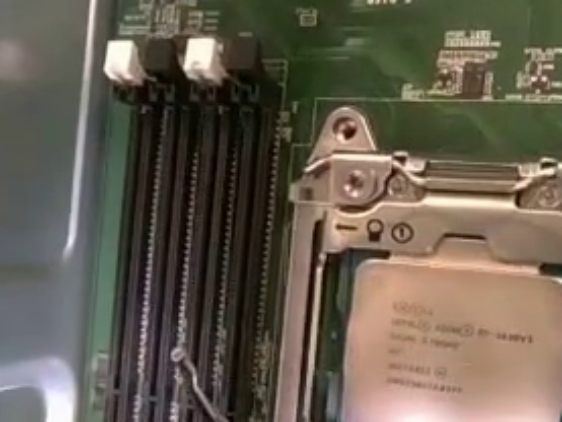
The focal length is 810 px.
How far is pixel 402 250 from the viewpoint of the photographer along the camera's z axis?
169 millimetres

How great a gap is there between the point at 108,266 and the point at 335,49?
0.246 ft

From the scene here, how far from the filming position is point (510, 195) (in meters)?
0.165

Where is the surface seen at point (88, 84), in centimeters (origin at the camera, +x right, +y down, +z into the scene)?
(-4.8, -3.1, 19.6)

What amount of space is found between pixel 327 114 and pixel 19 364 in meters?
0.091

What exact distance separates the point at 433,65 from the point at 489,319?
55 mm

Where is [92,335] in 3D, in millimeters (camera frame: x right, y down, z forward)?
(-48, 32, 198)

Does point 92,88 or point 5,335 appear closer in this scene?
point 5,335

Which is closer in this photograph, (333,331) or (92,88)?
(333,331)

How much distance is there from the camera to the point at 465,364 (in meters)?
0.164

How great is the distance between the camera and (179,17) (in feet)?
0.644

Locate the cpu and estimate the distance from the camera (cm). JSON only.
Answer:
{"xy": [457, 362], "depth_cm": 16.4}

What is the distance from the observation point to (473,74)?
174mm

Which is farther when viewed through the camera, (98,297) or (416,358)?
(98,297)

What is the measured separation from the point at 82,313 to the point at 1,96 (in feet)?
0.196

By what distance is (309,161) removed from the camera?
0.179 m

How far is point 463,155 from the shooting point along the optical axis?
174 millimetres

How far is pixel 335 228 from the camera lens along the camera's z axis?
0.570ft
